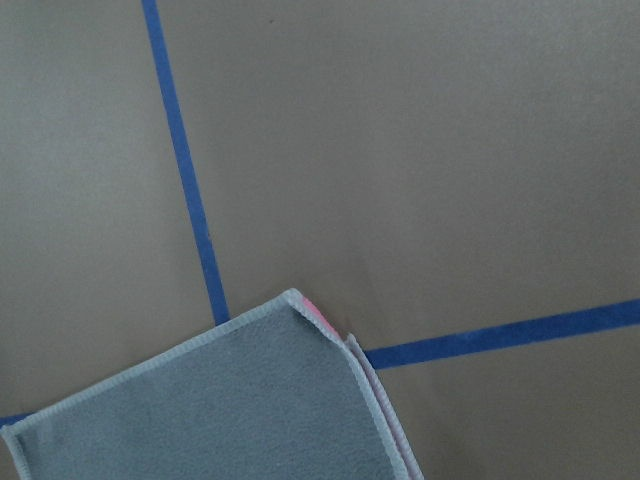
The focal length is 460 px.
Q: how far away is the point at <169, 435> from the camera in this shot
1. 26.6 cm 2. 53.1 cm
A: 1
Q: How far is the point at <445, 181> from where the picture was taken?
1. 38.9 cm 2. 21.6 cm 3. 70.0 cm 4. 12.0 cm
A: 2
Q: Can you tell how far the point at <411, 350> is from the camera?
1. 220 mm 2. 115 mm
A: 1
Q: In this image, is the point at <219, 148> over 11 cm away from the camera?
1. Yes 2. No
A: 1
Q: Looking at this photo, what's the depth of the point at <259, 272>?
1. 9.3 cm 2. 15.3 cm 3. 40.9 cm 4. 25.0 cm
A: 4
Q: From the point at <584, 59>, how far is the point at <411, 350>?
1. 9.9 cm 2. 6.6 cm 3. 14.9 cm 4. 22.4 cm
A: 3
